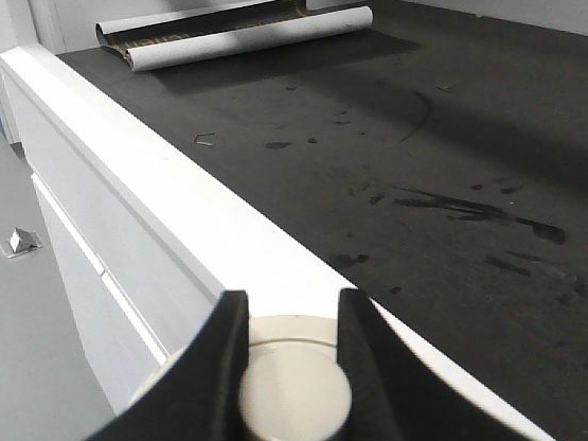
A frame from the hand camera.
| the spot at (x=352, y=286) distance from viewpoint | 316mm |
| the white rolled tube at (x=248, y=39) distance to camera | 788mm |
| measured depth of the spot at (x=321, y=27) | 847mm |
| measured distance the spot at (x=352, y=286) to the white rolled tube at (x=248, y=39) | 578mm |
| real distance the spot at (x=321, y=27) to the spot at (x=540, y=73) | 341mm |
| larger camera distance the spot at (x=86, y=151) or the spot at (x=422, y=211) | the spot at (x=86, y=151) |
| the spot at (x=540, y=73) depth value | 708mm |
